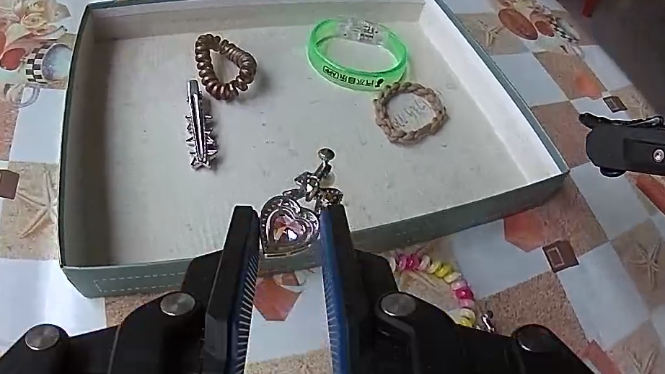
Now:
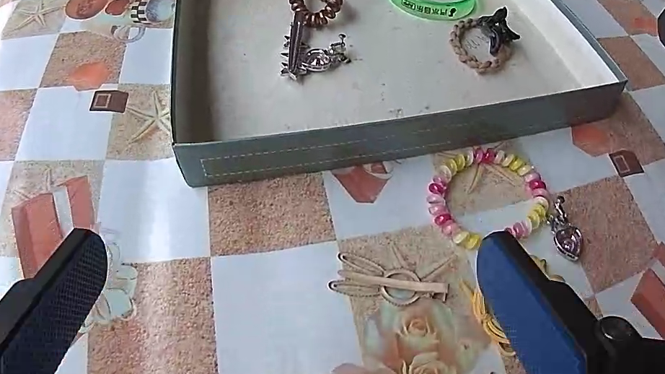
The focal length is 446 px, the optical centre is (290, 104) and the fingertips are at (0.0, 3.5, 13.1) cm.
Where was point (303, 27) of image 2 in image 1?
[211, 100]
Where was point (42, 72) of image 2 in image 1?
out of view
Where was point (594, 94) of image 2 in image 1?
[529, 190]
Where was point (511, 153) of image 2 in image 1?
[437, 258]
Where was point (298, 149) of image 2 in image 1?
[199, 267]
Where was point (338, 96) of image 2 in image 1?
[247, 189]
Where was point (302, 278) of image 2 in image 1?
out of view
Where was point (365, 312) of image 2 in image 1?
out of view
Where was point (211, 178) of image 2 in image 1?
[107, 293]
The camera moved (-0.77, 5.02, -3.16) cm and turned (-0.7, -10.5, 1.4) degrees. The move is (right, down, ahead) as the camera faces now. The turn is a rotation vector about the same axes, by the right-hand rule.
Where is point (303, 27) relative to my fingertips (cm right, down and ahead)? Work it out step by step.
In image 1: (211, 100)
Lens distortion: small
With the camera's turn undone = (211, 100) rotated by (0.7, 10.5, -1.4) degrees = (293, 96)
Parallax in y = 96 - 27 = 69 px
Pixels from centre = 96 - 104 = -8 px
Depth = (focal length * move down - pixels from centre * move ahead) / parallax = (446 * 5.02 - (-8) * (-3.16)) / 69 = (2238.92 - 25.28) / 69 = 2213.64 / 69 = 32.1 cm
Right of the camera = (x - centre x) * depth / focal length = (303 - 290) * 32.1 / 446 = 0.9 cm
Down from the camera = (y - centre y) * depth / focal length = (27 - 104) * 32.1 / 446 = -5.5 cm
From the fingertips = (right, down, depth) - fingertips = (0.9, -5.5, 32.1) - (0.0, 3.5, 13.1) = (0.9, -9.0, 19.0) cm
Between the fingers? no
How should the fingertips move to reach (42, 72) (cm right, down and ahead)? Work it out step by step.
In image 1: out of view, so can't triangulate
Depth by eye ~ 29.8 cm
Right of the camera ~ -18.7 cm
Down from the camera ~ -2.4 cm
From the fingertips = (right, down, depth) - fingertips = (-18.7, -2.4, 29.8) - (0.0, 3.5, 13.1) = (-18.7, -5.9, 16.7) cm
Between the fingers? no
